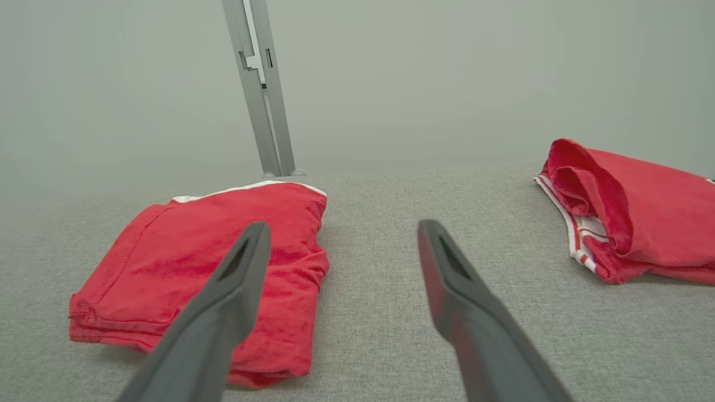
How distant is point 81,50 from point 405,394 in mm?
885

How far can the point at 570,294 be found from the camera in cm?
27.2

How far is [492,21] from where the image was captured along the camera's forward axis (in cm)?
68.1

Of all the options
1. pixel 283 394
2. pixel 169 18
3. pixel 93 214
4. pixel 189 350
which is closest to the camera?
pixel 189 350

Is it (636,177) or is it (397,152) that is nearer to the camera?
(636,177)

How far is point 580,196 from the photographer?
1.121 ft

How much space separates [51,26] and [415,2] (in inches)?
28.56

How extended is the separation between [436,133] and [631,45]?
0.376 meters

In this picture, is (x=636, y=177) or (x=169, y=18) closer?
(x=636, y=177)

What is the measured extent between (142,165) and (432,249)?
912 millimetres

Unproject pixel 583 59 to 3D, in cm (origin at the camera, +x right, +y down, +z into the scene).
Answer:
(41.9, -26.4, 71.0)

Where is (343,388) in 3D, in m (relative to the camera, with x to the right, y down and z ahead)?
(-0.009, 0.112, 0.219)

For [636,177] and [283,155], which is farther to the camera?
[283,155]

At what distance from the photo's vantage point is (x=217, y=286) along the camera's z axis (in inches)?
3.30

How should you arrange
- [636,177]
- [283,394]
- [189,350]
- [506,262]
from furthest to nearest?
1. [636,177]
2. [506,262]
3. [283,394]
4. [189,350]

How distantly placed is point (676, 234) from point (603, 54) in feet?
1.843

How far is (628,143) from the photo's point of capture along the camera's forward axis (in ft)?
2.587

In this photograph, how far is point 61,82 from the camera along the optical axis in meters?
0.741

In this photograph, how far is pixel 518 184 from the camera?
0.427 meters

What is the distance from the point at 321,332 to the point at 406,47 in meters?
0.601

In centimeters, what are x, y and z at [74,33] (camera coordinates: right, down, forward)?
(-57.7, -34.3, 69.4)

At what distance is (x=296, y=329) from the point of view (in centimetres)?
22.7

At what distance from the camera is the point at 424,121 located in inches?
30.35
